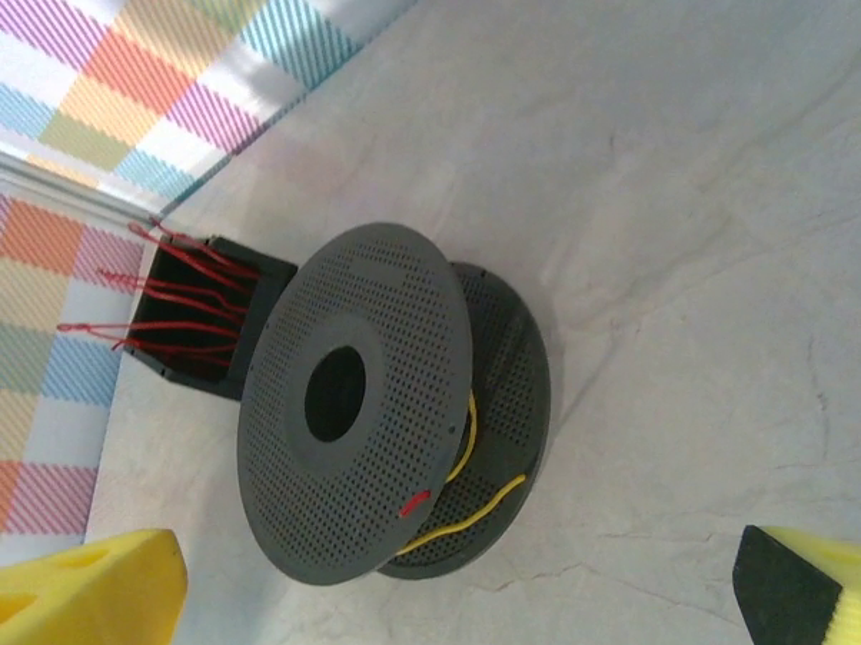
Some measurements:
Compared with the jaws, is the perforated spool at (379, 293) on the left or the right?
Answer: left
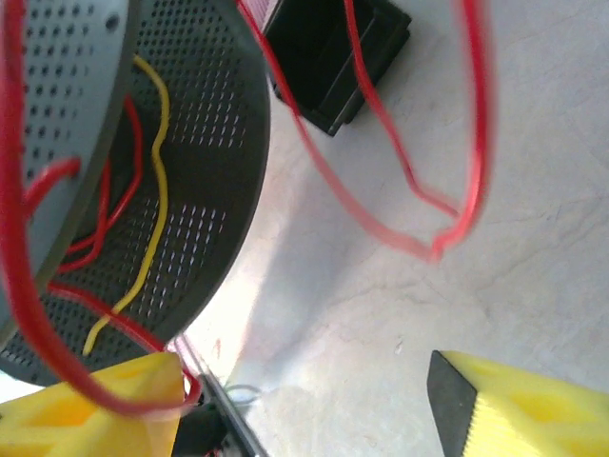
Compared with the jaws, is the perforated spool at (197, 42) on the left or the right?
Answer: left
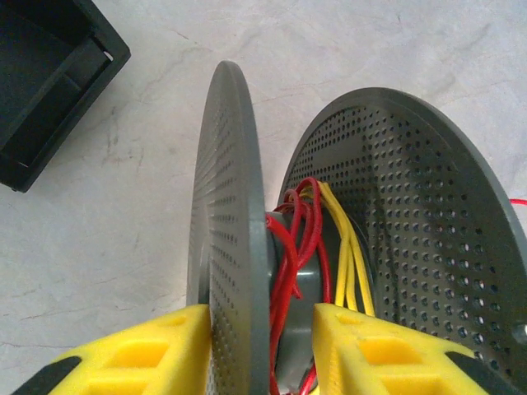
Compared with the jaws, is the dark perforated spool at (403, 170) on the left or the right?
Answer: right
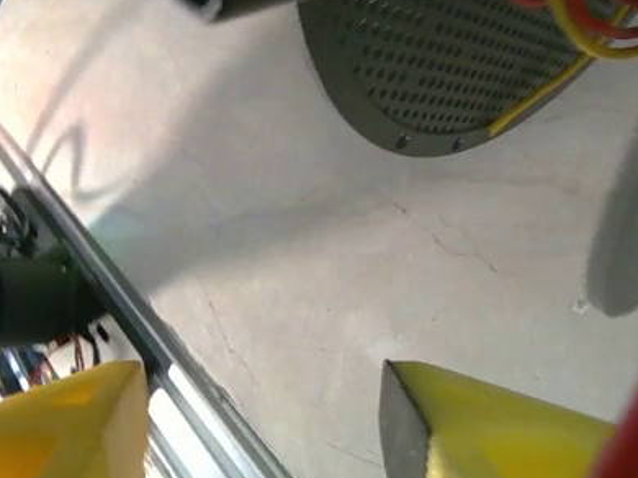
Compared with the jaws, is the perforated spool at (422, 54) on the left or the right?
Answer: right
